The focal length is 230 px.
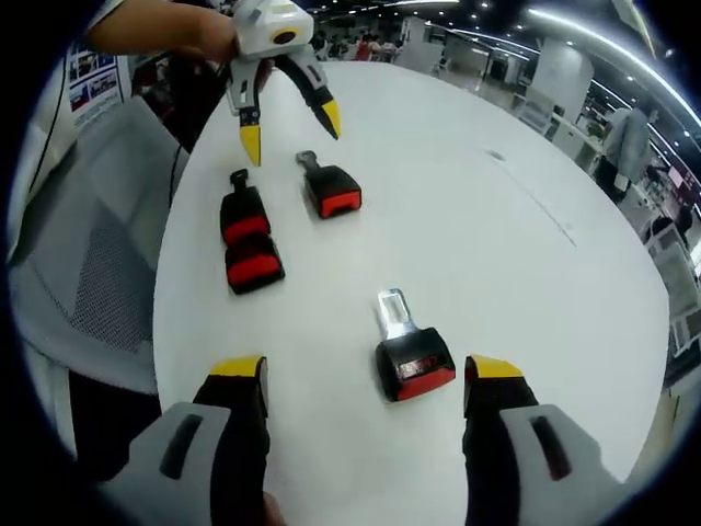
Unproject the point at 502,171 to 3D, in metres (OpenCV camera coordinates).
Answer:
(0.325, -0.203, 0.423)

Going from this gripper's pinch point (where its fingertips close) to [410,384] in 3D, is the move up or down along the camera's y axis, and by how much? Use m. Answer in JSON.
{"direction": "down", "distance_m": 0.023}

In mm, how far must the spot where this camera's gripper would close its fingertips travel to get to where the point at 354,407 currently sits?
56

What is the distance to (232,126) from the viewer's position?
1.543ft

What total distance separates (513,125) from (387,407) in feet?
3.548

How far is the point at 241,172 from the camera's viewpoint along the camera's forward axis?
0.302 meters

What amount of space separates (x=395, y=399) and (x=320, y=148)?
1.303 feet

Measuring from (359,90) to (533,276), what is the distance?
2.600 ft

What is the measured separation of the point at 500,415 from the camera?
0.056 meters

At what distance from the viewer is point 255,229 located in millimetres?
212

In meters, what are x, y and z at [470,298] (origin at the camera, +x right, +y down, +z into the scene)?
(0.116, 0.038, 0.218)

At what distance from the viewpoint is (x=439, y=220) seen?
286 millimetres

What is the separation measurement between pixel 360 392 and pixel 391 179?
290mm

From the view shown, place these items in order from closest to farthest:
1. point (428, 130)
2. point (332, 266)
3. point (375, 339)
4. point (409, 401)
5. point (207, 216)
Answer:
1. point (409, 401)
2. point (375, 339)
3. point (332, 266)
4. point (207, 216)
5. point (428, 130)

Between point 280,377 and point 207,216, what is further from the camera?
point 207,216

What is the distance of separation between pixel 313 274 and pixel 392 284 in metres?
0.077

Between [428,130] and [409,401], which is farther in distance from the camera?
[428,130]

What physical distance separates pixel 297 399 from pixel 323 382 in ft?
0.082

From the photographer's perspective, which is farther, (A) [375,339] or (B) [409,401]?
(A) [375,339]

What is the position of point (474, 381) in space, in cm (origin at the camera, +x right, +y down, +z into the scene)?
(5.1, 5.3, 8.3)

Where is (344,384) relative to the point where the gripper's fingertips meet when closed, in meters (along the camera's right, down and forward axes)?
(-0.015, 0.033, 0.038)

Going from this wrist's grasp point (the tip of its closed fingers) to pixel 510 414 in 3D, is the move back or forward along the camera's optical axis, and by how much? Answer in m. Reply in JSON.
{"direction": "back", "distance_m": 0.072}

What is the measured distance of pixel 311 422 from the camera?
0.142 metres

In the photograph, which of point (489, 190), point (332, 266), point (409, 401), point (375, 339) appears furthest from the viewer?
point (489, 190)

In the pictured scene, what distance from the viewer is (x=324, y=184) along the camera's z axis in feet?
0.843

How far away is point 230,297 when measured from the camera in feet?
0.649

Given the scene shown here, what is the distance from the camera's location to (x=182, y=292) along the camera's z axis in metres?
0.193
